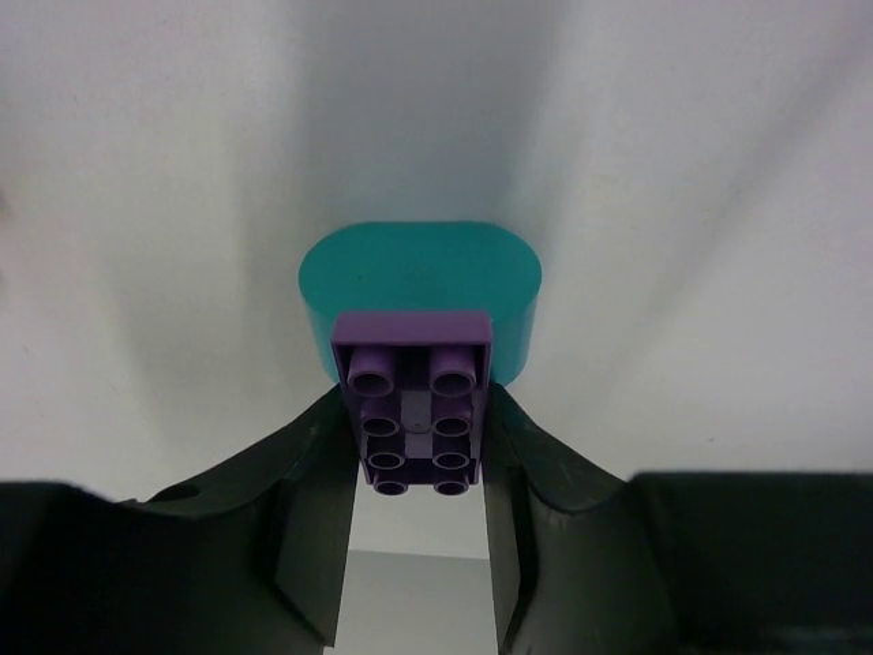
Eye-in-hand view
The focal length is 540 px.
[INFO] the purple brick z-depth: 0.111 m
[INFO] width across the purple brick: 0.030 m
